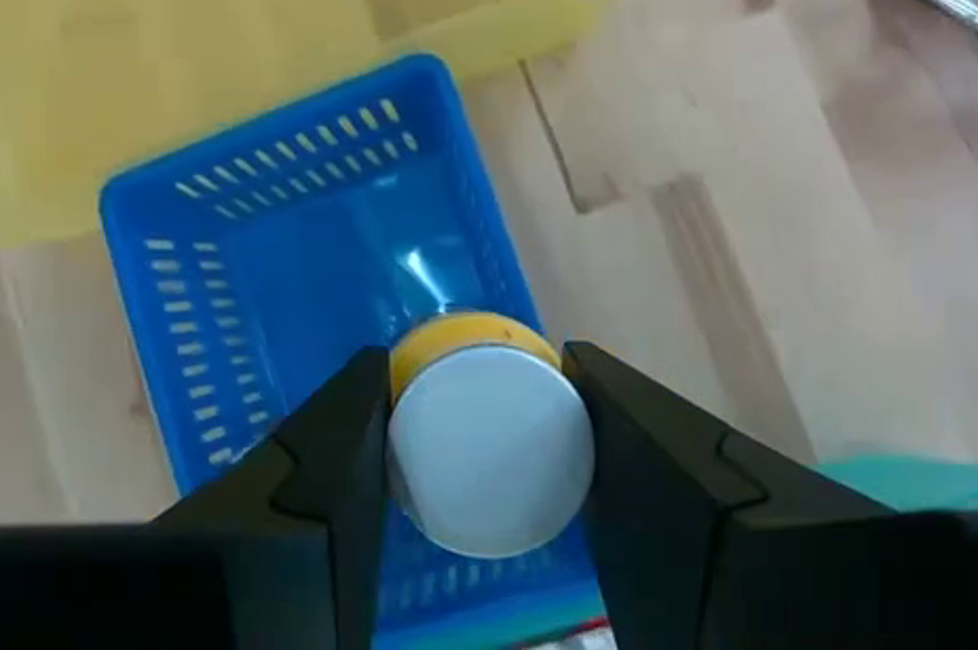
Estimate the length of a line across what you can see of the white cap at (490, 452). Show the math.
True span ≈ 2.8 cm
Edges: (490, 347), (490, 556)
Span in pixels = 556 - 347 = 209 px
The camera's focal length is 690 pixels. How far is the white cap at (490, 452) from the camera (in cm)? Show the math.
Distance = focal length · true span / span in pixels = 690 · 2.8 / 209 = 9.2 cm
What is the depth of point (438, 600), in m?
0.195
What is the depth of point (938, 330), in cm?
22.0
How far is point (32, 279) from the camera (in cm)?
27.4
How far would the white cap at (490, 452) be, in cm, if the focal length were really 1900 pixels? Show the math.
Distance = focal length · true span / span in pixels = 1900 · 2.8 / 209 = 25.5 cm
